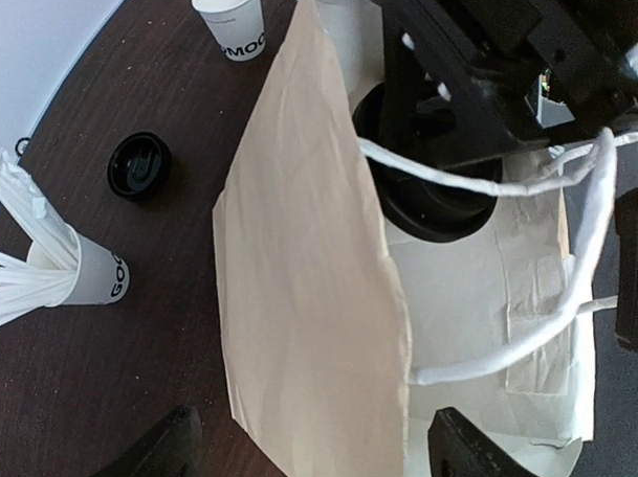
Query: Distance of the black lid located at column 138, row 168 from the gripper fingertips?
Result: Something like 42.0 cm.
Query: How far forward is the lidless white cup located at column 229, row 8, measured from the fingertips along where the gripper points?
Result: About 36.7 cm along the axis.
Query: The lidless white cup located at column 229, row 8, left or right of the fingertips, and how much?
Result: It comes to 10.2 cm left.
